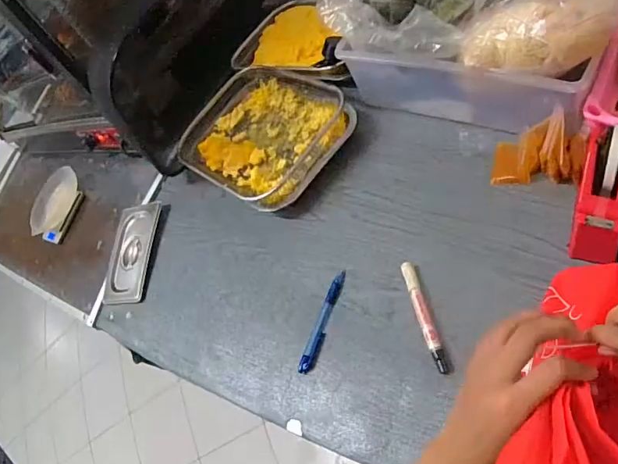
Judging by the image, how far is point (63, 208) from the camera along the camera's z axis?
39.46 inches

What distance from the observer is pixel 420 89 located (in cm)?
66.9

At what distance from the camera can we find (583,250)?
0.482m

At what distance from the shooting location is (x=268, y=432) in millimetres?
1412

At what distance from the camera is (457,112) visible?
65.0cm

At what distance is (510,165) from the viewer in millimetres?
585

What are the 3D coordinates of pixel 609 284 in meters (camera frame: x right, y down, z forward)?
(0.254, 0.038, 0.350)

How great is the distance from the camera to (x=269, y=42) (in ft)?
2.964

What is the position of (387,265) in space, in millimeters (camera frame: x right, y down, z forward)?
(101, 43, 603)

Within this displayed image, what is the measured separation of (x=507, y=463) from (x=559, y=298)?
19.9 cm

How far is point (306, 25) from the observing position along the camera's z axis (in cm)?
83.5

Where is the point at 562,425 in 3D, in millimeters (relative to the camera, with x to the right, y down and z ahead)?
(139, 108, 225)

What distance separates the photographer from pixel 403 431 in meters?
0.501
